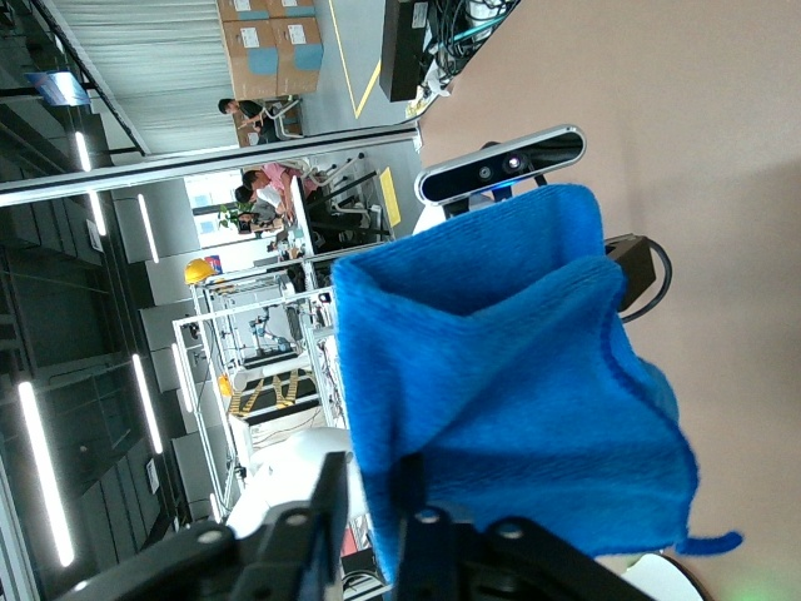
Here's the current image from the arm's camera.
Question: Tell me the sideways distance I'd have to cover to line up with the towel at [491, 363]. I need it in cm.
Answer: 4 cm to the right.

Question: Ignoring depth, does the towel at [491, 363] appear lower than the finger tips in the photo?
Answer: No.

